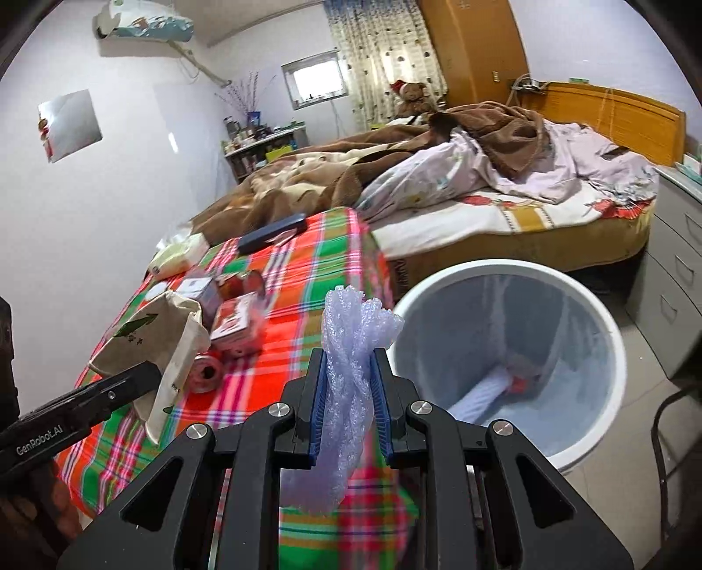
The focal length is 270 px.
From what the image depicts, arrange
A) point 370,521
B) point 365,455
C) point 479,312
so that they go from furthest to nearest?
point 479,312 > point 365,455 > point 370,521

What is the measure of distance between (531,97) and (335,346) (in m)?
2.16

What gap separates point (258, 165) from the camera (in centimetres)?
222.7

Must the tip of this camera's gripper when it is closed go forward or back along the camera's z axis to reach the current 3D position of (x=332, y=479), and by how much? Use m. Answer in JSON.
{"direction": "back", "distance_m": 0.036}

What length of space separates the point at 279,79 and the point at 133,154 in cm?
169.0

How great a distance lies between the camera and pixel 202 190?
180.9cm

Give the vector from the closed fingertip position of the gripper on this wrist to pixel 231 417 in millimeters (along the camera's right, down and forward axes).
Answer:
(-107, 82, 89)

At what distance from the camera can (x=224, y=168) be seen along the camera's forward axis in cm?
212.0

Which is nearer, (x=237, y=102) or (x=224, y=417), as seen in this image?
(x=224, y=417)

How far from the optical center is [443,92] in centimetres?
188.0

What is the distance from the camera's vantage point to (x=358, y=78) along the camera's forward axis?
6.363ft

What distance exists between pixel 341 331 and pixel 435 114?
38.73 inches

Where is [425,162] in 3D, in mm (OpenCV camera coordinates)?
(220, -345, 645)

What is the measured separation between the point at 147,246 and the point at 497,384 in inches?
67.66

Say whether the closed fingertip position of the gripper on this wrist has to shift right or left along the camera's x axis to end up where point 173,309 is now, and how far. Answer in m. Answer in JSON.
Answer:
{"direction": "left", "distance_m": 0.101}

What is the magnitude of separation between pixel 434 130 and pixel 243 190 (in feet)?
2.69

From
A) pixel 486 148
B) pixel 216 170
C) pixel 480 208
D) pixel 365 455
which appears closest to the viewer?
pixel 365 455

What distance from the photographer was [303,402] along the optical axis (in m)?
0.08

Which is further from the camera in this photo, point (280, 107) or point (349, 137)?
point (280, 107)

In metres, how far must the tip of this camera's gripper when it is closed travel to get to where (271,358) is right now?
0.16

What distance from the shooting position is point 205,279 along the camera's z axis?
11.69 inches

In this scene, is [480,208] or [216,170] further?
[216,170]

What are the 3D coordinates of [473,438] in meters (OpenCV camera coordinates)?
(0.038, 0.044, 0.065)

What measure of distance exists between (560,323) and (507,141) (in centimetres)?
77.3

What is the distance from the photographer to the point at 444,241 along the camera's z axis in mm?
586

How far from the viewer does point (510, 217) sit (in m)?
0.57

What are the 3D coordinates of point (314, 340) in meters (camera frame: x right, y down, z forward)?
(-0.030, 0.050, 0.270)
